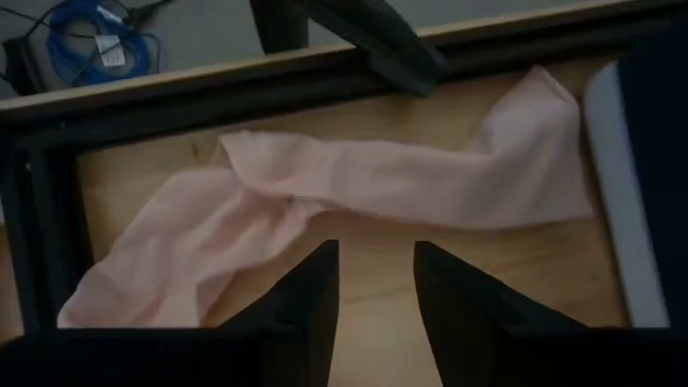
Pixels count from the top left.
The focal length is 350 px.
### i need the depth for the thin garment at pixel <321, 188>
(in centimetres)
About 15.6cm.

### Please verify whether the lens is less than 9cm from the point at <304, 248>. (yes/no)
no

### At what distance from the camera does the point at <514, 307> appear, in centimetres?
Its depth is about 6.5cm.

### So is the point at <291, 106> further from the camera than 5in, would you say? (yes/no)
yes

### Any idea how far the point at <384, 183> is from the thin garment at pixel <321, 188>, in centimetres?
roughly 2.8cm

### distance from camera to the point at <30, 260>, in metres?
Depth: 0.146m.

